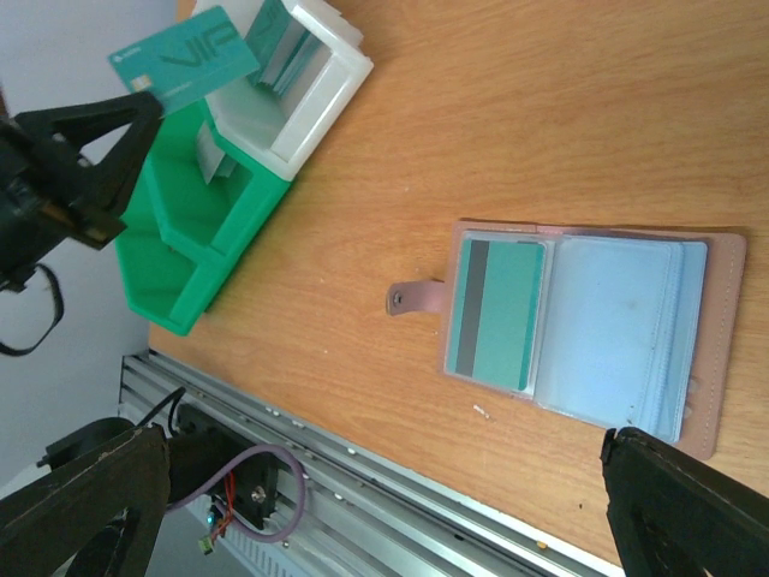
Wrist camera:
Question: Does the right side of the frame lie nearer to the green compartment tray seen at (188, 235) than the left side does?
Answer: no

Question: Is a small rightward camera yaw a good way to centre the teal credit card seen at (198, 54)?
Answer: no

